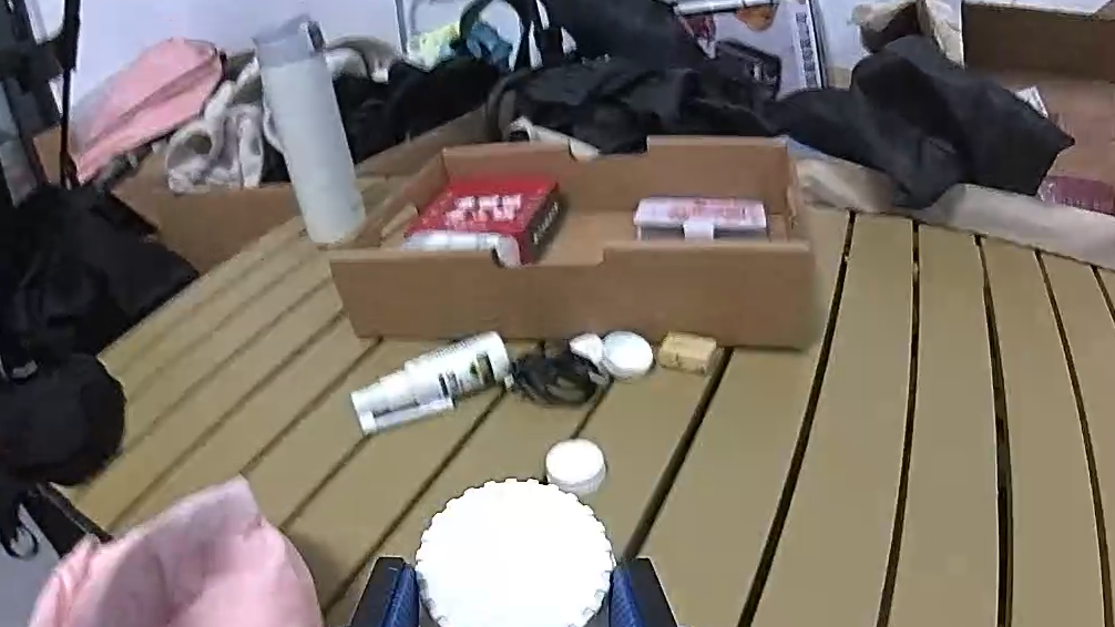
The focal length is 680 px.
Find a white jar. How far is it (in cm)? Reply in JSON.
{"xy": [512, 590], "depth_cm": 11.8}
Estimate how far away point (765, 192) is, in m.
0.518
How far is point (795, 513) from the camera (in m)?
0.297
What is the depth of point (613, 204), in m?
0.570
